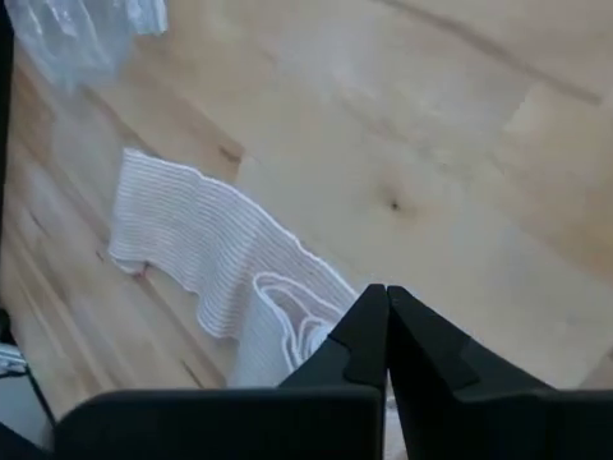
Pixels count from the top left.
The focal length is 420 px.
How far would I have to move to get from the spot at (x=423, y=49) to the spot at (x=568, y=314) in a straight line, in cm?

10.6 cm

Quick check: how far is the spot at (x=553, y=276) from the spot at (x=169, y=385), in cm?

26.7 cm

Compute the depth of the spot at (x=553, y=276) in camera coordinates. Answer in cm.

12.7 cm

